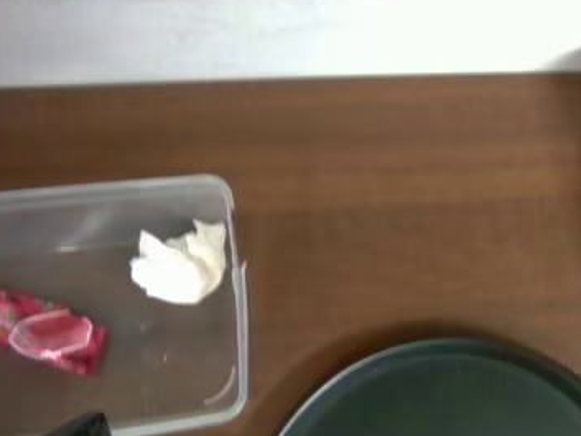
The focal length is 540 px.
Please tell me the depth of the surface at (x=178, y=265) as seen from the camera. A rough figure will do.
466 millimetres

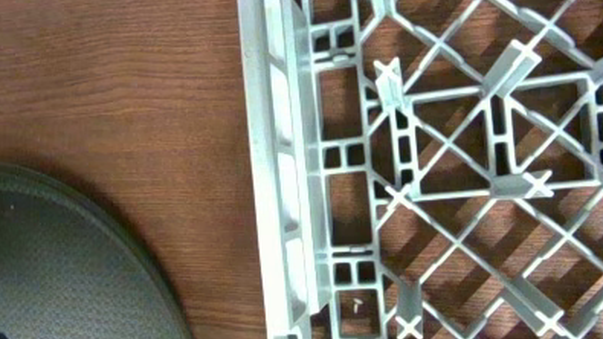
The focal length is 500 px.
Please tell me the depth of the surface at (x=487, y=167) as seen from the camera. A rough figure will do.
272 millimetres

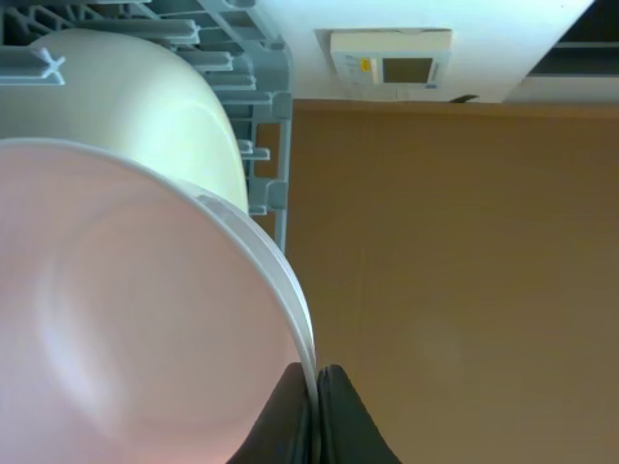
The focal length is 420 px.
Please tell me the depth of the surface at (x=54, y=418) as seen from the camera. A rough figure will do.
135 millimetres

